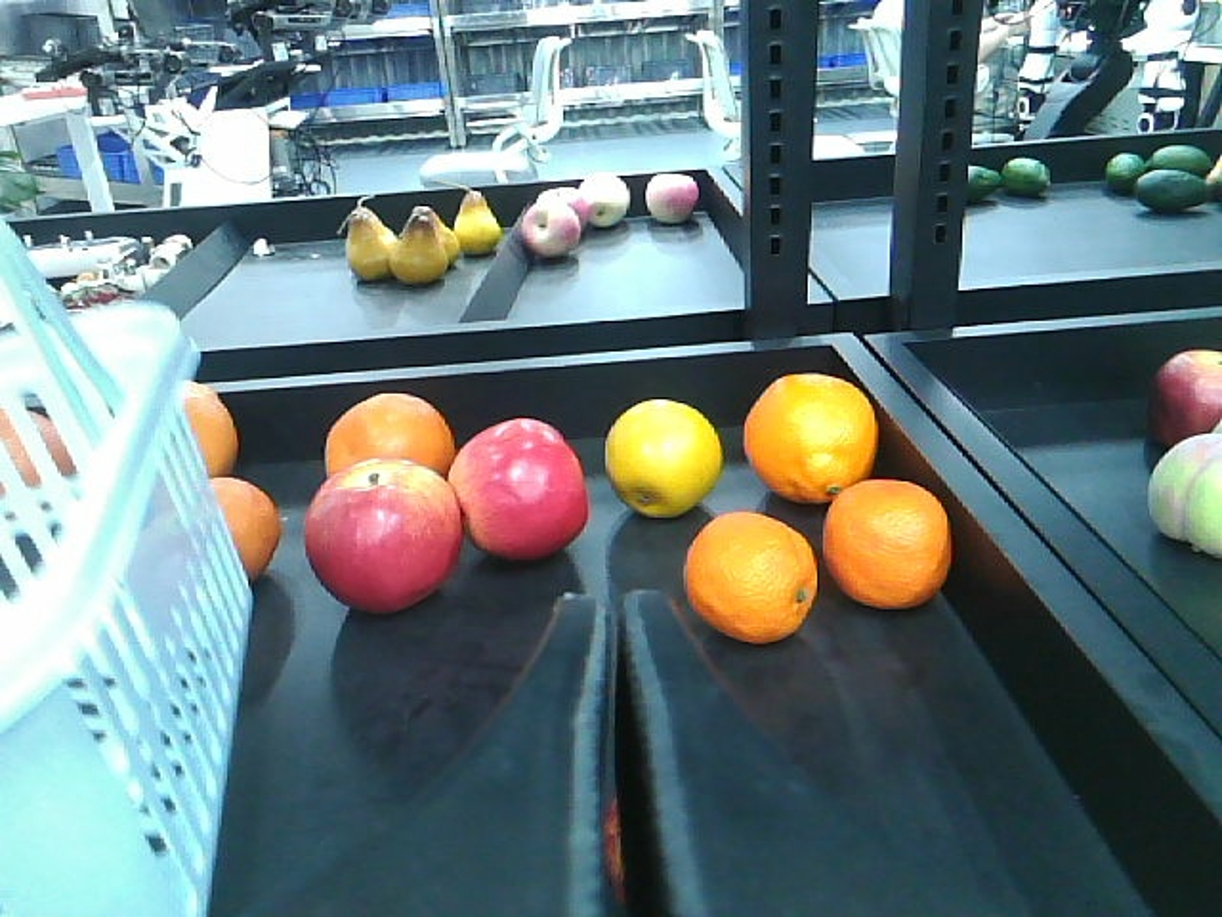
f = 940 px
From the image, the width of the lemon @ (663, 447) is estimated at 0.08 meters.
